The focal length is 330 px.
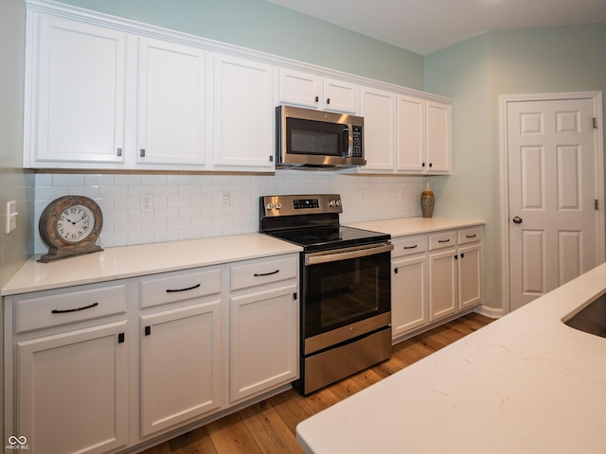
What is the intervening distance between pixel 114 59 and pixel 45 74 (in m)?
0.32

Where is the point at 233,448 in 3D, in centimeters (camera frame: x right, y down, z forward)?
(-35, 111, 164)

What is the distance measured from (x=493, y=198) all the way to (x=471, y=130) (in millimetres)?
721

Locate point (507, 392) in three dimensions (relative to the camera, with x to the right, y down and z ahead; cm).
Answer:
(38, 31, 61)

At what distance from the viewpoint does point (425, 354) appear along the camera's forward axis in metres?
2.54

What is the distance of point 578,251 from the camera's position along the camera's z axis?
2992 mm

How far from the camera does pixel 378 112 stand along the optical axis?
2807 mm

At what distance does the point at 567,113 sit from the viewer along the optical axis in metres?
2.98

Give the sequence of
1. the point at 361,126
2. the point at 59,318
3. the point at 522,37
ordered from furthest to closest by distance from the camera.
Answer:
1. the point at 522,37
2. the point at 361,126
3. the point at 59,318

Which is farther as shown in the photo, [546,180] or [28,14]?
[546,180]

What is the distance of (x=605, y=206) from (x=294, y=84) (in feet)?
9.57

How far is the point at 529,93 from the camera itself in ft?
10.1

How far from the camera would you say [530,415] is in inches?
21.3

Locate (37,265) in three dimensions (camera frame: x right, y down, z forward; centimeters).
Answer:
(-125, 18, 155)

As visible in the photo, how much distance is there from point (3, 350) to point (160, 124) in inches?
49.4

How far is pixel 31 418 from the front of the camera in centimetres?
129

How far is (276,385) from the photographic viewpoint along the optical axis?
1.94m

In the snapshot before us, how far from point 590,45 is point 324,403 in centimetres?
375

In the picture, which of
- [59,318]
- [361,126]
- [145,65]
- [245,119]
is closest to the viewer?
[59,318]

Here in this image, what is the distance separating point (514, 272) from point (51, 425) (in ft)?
11.9

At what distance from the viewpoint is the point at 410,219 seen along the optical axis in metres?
3.34

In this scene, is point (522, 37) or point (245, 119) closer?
point (245, 119)
